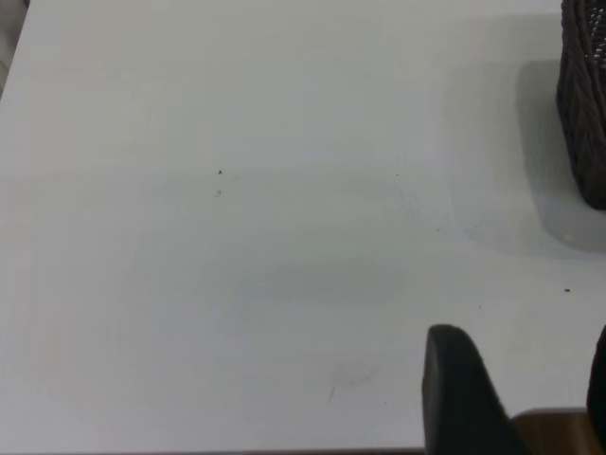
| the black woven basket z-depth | 44 cm |
